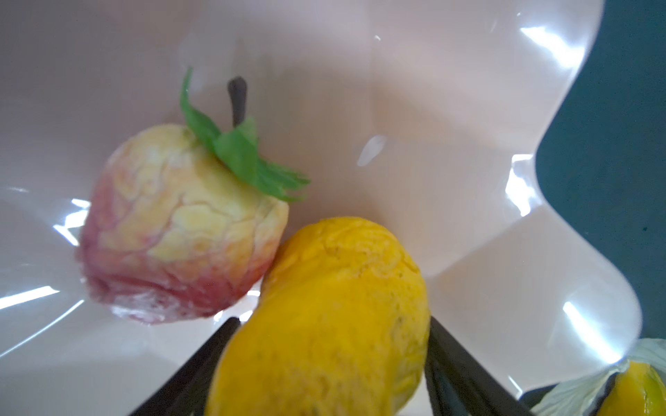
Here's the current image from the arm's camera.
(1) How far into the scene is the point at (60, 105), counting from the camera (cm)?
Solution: 6.3
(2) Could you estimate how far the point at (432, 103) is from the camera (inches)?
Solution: 2.8
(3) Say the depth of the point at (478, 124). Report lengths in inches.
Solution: 3.0
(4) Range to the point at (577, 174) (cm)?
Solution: 14.7
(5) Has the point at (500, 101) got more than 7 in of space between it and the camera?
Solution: nope
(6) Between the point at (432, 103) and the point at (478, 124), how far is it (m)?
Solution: 0.018
